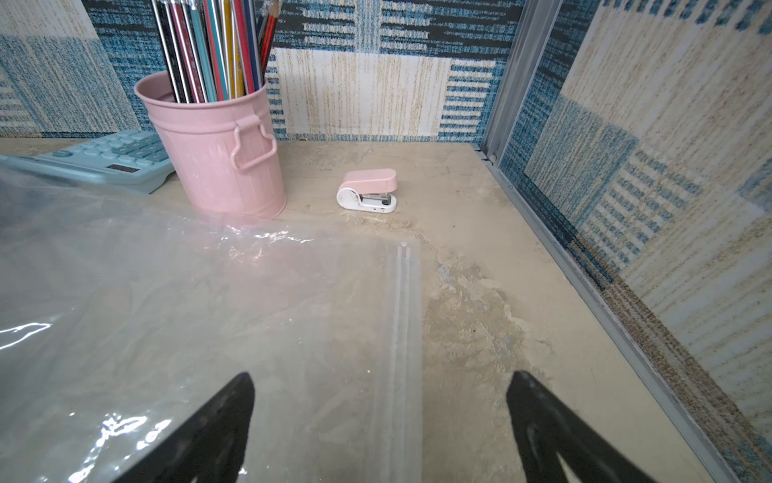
The arm brings its fingertips to the pink cup by translating the gripper 12.9 cm to the left, 5.8 cm up and 15.8 cm forward.
The along-axis distance from the fingertips to the calculator works out to 24.3 cm.
Before approaching the calculator, the arm must first move 29.0 cm to the left and 2.9 cm up.
